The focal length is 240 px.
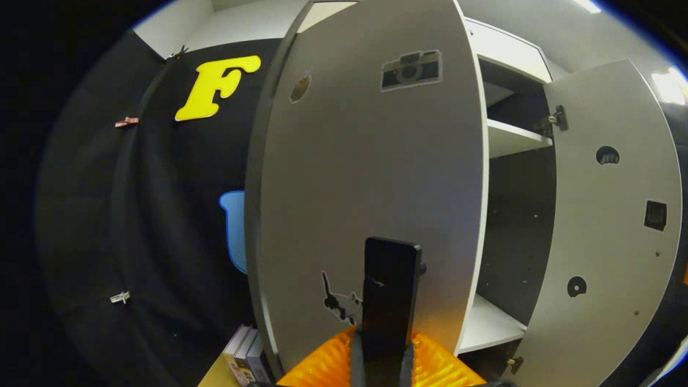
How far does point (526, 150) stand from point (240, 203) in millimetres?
781

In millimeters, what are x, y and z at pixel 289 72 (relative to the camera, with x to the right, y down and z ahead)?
(-78, -185, 269)

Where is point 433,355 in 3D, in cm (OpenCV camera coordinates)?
(4.2, 9.1, 8.3)

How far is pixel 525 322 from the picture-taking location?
1.041 feet

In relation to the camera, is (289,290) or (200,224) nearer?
(289,290)

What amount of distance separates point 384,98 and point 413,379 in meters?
0.19

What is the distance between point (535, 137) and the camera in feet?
1.06

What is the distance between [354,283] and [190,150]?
769 mm

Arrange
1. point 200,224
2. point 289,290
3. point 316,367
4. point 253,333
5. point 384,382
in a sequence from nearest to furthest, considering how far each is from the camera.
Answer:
point 316,367
point 384,382
point 289,290
point 253,333
point 200,224

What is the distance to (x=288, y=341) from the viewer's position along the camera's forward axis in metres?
0.24

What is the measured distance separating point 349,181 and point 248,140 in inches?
24.56

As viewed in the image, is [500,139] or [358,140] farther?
[500,139]

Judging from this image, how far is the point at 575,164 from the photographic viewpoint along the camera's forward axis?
0.25m

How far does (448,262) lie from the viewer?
114 mm

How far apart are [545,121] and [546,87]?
0.09 meters

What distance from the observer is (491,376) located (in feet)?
1.05

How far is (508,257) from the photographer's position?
0.45 meters

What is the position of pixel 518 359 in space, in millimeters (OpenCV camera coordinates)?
(362, 394, 268)

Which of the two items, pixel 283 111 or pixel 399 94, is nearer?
pixel 399 94

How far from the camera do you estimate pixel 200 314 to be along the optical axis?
2.089 feet

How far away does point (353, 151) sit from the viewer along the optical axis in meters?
0.17

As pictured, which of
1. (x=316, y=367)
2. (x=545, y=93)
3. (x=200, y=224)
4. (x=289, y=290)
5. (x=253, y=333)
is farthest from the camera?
(x=200, y=224)

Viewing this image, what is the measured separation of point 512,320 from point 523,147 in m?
0.46
